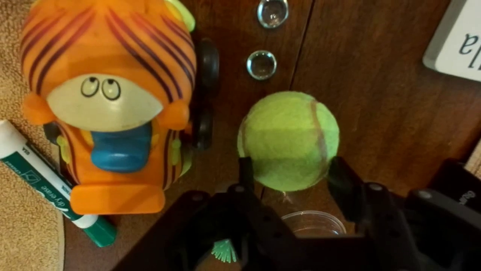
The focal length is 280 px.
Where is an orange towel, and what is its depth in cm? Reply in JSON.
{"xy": [26, 241], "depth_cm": 22.0}
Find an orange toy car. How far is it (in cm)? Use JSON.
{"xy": [112, 52], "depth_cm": 11.4}
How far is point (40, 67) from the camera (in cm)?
11.4
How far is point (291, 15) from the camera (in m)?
0.17
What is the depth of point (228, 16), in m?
0.17
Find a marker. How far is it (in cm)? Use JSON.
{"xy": [45, 184], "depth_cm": 18.1}
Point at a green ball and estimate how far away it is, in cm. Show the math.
Position in the image: (288, 135)
Edges: (264, 185), (311, 96)
Span in the image = √((311 − 264)² + (185 − 96)²) = 101 px
Real span ≈ 5.7 cm
Depth = focal length × real span ÷ span in the image = 280 × 5.7 ÷ 101 = 15.8 cm
